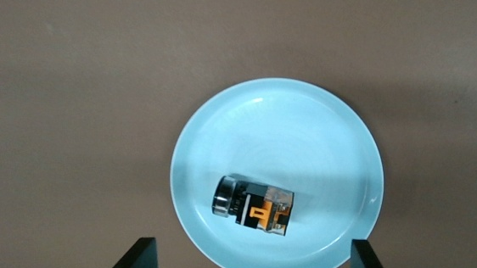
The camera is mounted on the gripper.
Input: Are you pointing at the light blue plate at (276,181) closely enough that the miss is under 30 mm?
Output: yes
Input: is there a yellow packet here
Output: no
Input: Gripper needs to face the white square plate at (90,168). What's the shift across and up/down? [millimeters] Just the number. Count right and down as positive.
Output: not visible
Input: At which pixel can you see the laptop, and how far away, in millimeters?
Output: not in the image
